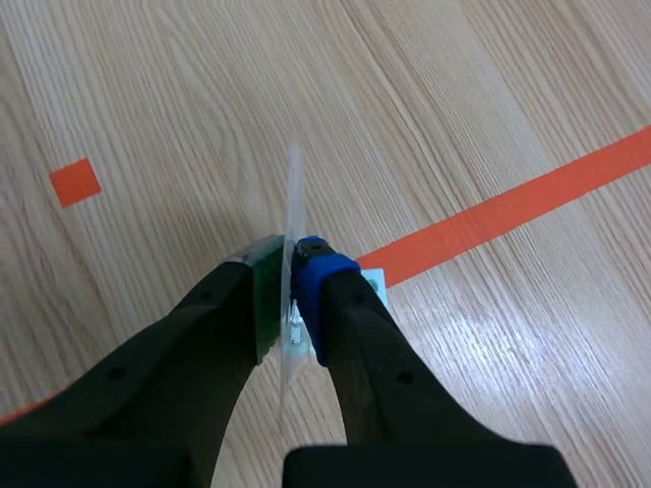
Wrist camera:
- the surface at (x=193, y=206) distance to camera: 20.3 cm
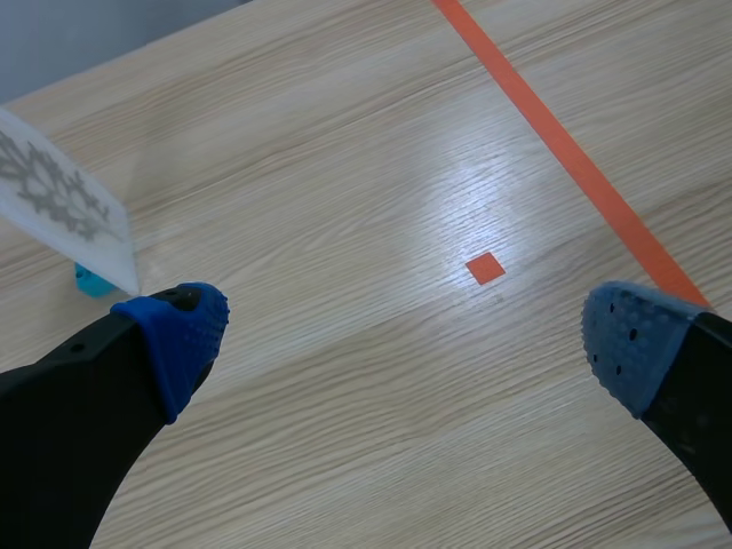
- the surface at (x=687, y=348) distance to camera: 7.5 cm
